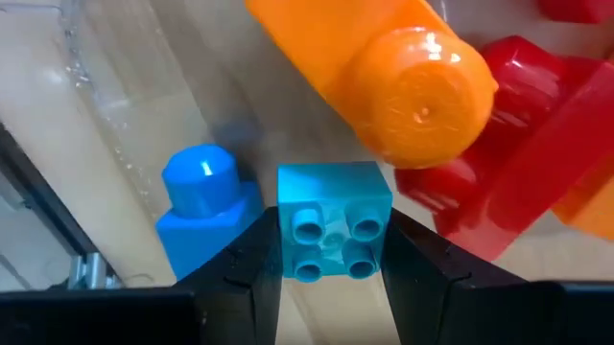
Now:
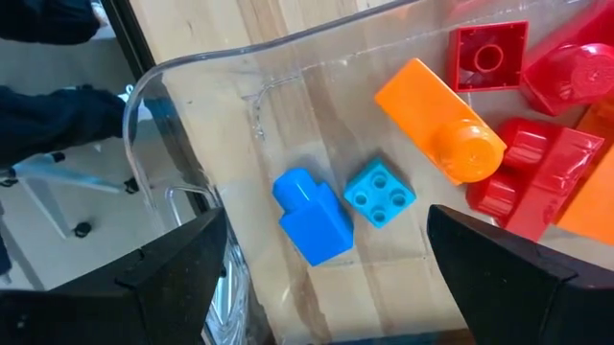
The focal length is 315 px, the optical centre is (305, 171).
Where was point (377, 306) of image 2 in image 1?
[305, 323]
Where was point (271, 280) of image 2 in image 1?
hidden
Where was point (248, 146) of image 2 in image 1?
[75, 102]
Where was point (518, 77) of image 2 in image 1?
out of view
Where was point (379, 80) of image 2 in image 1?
out of view
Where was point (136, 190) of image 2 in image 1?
hidden
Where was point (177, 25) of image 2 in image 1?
out of view
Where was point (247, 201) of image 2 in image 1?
[96, 189]
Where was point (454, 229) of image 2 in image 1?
on the gripper
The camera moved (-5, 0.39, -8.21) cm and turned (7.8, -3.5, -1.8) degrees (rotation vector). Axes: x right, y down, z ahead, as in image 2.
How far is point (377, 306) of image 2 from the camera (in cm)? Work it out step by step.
In image 1: (305, 323)
Lens distortion: small
With the camera's turn undone = (305, 323) rotated by (-7.8, 3.5, 1.8) degrees = (319, 380)
Parallax in y = 380 - 306 = 74 px
Pixels from centre = 380 - 171 = 209 px
Depth = (focal length * move down - pixels from centre * move ahead) / parallax = (315 * 0.39 - 209 * (-8.21)) / 74 = (122.85 - (-1715.89)) / 74 = 1838.74 / 74 = 24.8 cm
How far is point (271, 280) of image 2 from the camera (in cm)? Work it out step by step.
In image 1: hidden, so can't triangulate
Depth by eye ~ 26.0 cm
